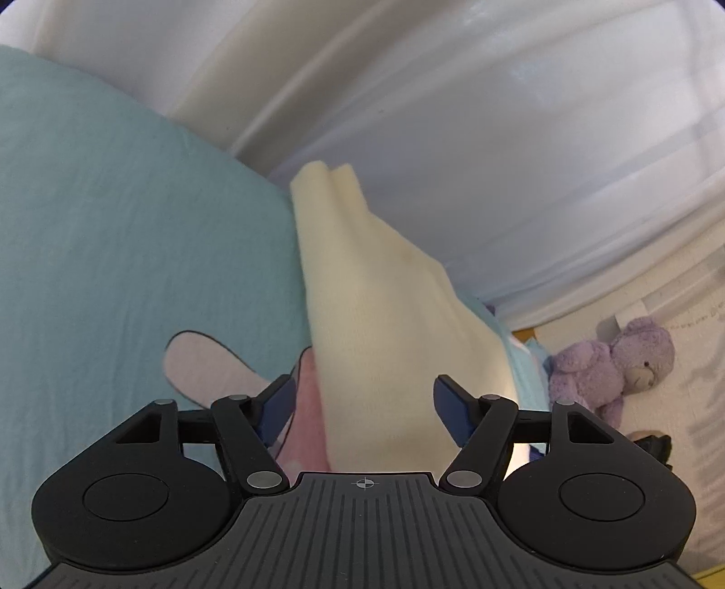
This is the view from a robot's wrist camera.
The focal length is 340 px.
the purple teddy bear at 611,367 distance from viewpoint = 0.565 m
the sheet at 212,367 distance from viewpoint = 0.171 m
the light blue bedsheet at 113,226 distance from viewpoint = 0.157 m
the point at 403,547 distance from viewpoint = 0.043 m
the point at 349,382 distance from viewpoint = 0.186 m
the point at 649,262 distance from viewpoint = 0.598 m
